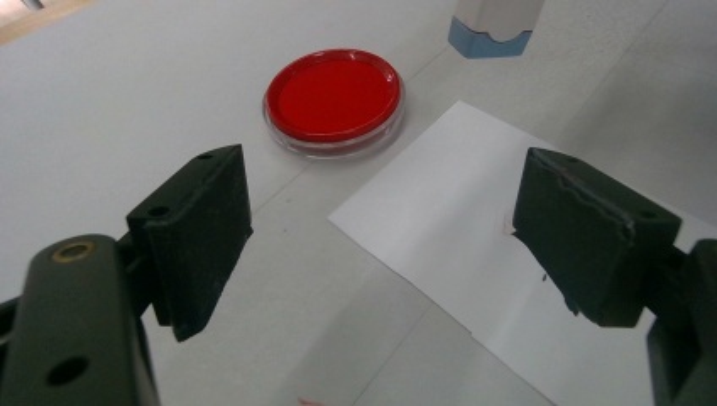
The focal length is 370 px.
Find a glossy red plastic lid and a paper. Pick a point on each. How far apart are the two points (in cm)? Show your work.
Glossy red plastic lid: at (335, 93), depth ≈ 20.7 cm
Paper: at (425, 215), depth ≈ 17.0 cm
Gap across the image ≈ 8.0 cm
Depth gap = 20.7 − 17.0 = 3.7 cm
Straight-line distance = √(gap across the image² + depth gap²) = √(8.0² + 3.7²) = 8.8 cm
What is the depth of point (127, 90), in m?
0.247
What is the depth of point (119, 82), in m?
0.254
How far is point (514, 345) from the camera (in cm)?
13.5
